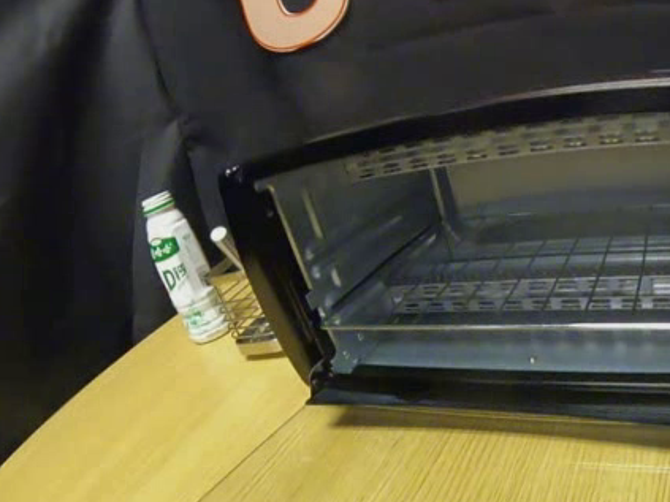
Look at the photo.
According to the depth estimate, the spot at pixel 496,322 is 283 millimeters from the camera.
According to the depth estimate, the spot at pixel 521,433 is 242 millimeters from the camera.
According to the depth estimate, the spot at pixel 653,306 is 236 millimeters from the camera.
